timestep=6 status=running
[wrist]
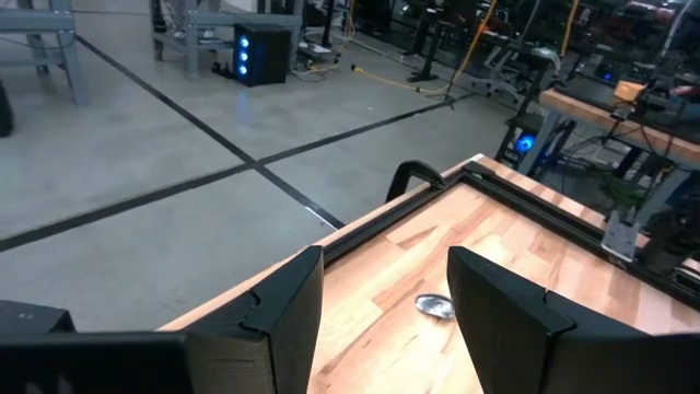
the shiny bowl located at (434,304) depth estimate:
0.46 meters
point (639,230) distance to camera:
0.75 meters
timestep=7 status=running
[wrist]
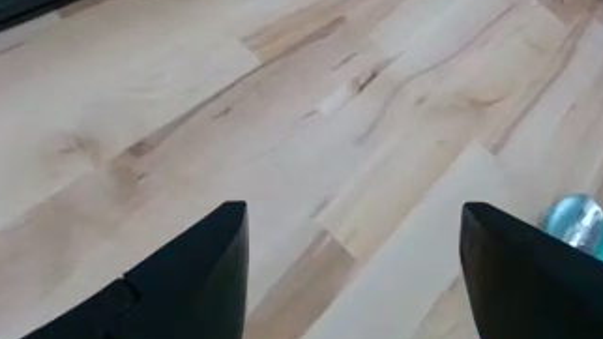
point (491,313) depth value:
0.09 meters
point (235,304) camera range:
0.09 meters
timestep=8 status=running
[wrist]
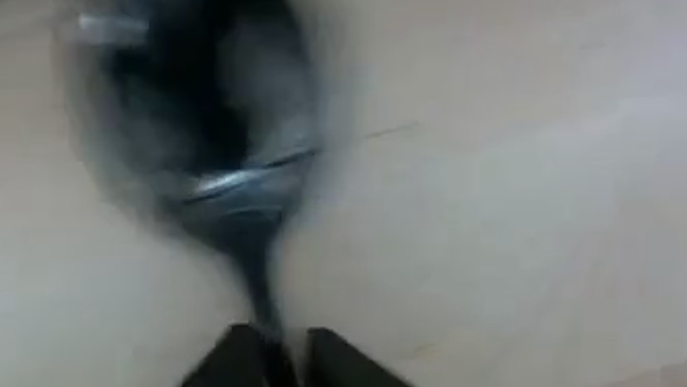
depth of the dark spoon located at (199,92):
0.10 meters
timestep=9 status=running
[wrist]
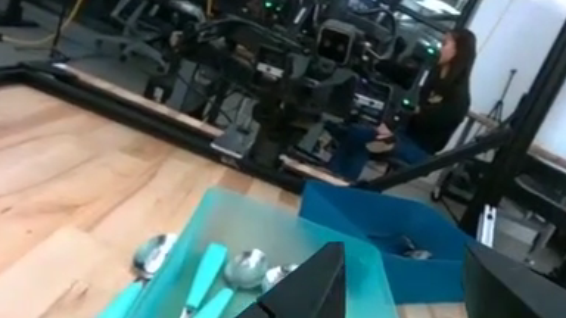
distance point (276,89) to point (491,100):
4.94 meters
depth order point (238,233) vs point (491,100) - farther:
point (491,100)
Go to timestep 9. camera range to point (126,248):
0.45 meters
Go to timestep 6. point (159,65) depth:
3.19 meters
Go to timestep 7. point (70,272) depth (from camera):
0.28 meters
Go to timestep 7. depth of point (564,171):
0.45 meters
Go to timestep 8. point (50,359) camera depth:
0.10 meters
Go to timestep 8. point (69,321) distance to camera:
0.10 meters
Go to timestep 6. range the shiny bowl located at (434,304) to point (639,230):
0.59 meters
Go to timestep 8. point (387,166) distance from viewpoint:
0.11 meters
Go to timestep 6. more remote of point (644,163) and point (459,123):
point (459,123)
